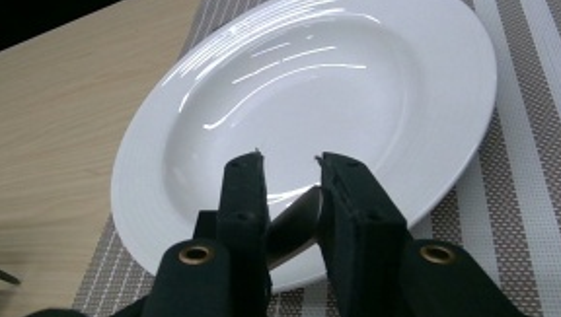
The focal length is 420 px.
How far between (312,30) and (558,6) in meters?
0.13

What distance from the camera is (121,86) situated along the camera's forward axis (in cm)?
40.3

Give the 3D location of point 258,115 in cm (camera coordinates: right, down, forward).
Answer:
(-1.5, -2.8, 27.7)

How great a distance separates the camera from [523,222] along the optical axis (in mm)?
174

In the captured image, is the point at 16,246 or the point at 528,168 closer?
the point at 528,168

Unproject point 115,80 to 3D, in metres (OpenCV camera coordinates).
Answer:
(-0.165, -0.078, 0.415)

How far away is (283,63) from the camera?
0.945 ft

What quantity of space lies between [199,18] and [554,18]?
0.980 feet

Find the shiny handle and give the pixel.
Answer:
[297, 218]

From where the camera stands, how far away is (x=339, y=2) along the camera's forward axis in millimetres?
269

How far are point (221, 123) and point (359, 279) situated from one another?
0.22 metres

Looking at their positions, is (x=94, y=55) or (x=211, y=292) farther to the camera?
(x=94, y=55)

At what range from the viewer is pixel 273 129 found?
263 millimetres

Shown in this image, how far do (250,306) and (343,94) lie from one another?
0.20m

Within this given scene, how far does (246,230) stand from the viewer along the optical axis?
0.07 m

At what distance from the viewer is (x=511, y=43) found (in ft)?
0.76

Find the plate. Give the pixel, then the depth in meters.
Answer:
(330, 72), 0.271 meters

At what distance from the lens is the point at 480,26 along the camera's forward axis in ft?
0.66

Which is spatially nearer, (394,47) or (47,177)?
(394,47)
